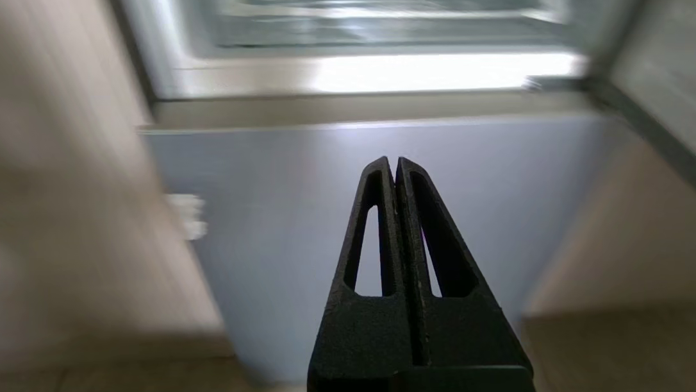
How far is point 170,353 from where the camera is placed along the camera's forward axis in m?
1.059

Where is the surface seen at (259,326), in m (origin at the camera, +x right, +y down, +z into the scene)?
(-0.175, 0.259, 0.834)

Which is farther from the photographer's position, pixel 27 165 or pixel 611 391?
pixel 611 391

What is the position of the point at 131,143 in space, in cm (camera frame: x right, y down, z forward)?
(-30.9, -7.5, 59.2)

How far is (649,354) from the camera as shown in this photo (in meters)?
1.091

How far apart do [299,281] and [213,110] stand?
35.0 centimetres

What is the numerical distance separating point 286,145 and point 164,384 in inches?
32.03

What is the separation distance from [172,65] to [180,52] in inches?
0.84

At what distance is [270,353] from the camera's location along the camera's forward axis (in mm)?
924

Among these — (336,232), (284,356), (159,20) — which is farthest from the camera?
(284,356)

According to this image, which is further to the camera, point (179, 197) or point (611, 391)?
point (611, 391)

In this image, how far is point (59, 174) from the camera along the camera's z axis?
2.013ft

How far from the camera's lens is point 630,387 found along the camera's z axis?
103.9 cm

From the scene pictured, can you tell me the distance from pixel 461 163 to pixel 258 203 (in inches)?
11.37

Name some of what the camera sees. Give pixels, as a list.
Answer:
- fridge drawer (383, 2)

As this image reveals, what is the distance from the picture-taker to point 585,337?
3.709 feet

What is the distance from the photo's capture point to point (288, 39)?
20.28 inches

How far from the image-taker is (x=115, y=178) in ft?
2.074
